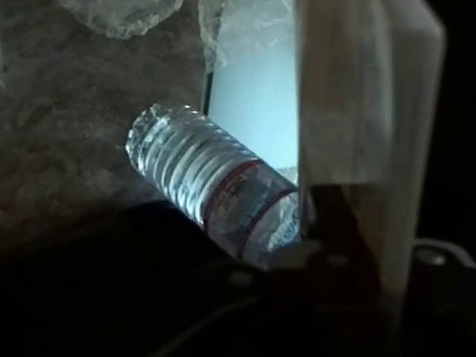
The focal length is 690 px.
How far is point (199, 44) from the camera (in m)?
0.49
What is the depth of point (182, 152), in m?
0.48
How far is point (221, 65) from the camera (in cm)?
52.2
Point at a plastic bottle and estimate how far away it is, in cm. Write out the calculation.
Position in the image: (218, 182)
Opposite edges: (188, 214), (242, 145)
Size in pixels = √((242 - 188)² + (214 - 145)²) = 88 px
Actual size ≈ 6.1 cm
Distance from the camera = focal length · actual size / size in pixels = 690 · 6.1 / 88 = 47.8 cm
